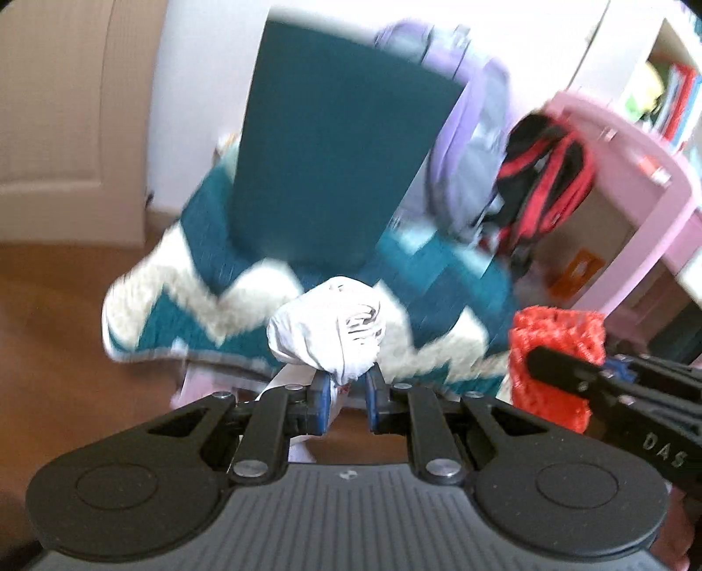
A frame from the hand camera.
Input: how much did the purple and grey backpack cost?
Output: can't tell from the photo
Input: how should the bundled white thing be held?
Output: pinch it gently but firmly, since it looks soft
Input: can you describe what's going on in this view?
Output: a black gripper is in the foreground with a bundled white item at its fingertips, and another black arm on the right is by a bright red-orange textured item. behind them is a teal and cream zigzag rug on a brown floor, with a dark teal panel or bin standing on it. there are also backpacks, a pink piece of furniture and a door in the background.
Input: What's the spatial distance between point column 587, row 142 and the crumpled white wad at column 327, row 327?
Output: 74.5 cm
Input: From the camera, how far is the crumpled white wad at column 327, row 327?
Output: 13.3 cm
